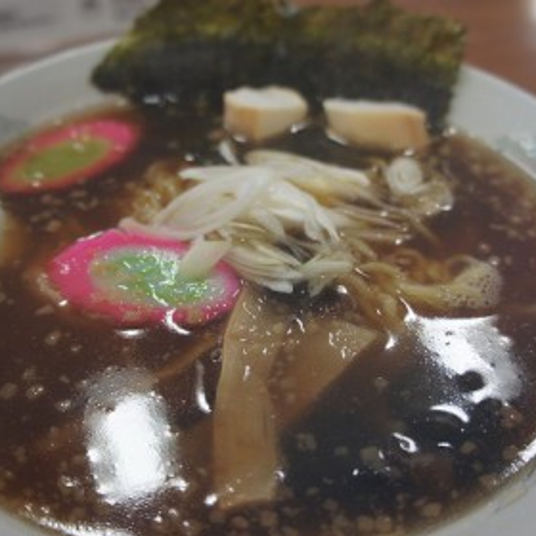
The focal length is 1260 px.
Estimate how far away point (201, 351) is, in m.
0.302
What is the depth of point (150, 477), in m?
0.277
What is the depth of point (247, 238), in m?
0.327
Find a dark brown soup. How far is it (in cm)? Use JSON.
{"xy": [159, 385], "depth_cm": 29.5}
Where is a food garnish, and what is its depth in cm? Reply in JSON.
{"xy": [140, 280], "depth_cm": 31.8}
